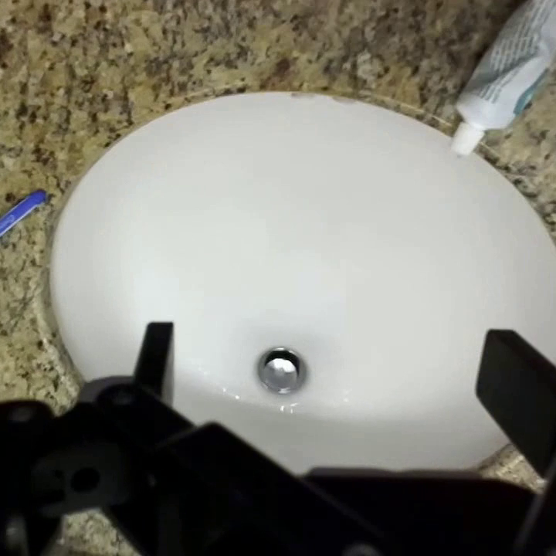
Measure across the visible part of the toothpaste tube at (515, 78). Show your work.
Real span ≈ 3.6 cm
Edges: (482, 58), (535, 91)
Span in the image = sqrt((535 - 482)^2 + (91 - 58)^2) = 62 px
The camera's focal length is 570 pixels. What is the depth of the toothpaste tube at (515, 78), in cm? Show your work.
Depth = focal length * real span / span in the image = 570 * 3.6 / 62 = 33.1 cm
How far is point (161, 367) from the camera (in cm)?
12.9
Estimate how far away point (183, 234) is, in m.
0.473
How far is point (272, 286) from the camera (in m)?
0.483
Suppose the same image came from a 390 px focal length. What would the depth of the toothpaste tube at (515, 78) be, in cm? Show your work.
Depth = focal length * real span / span in the image = 390 * 3.6 / 62 = 22.6 cm
